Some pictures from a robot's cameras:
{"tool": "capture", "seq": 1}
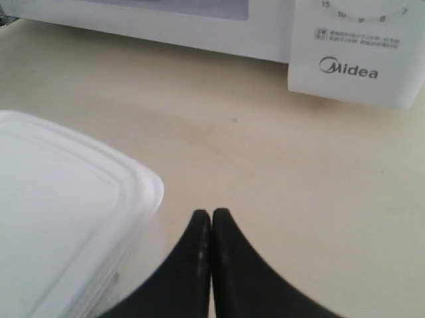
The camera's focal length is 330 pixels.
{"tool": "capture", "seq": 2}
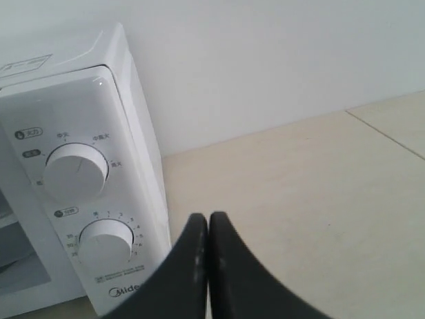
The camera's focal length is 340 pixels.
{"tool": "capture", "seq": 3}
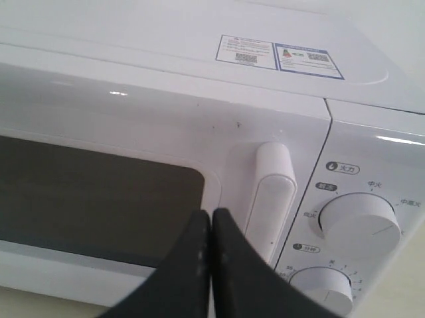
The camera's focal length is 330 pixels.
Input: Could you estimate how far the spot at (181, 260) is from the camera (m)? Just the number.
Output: 0.082
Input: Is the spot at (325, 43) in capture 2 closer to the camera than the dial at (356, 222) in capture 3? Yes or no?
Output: No
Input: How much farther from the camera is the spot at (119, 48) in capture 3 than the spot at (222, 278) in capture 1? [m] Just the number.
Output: 0.154
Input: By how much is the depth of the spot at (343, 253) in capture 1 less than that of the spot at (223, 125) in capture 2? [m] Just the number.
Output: 0.473
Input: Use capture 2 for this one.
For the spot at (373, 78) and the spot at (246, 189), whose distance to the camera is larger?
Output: spot at (373, 78)
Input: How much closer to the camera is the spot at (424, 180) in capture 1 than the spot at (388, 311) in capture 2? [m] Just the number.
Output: 0.119
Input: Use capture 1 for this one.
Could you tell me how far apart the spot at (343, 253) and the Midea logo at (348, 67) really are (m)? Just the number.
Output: 0.113
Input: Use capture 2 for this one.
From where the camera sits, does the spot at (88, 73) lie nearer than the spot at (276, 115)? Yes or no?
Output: Yes
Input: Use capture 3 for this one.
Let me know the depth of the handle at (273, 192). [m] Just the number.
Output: 0.169
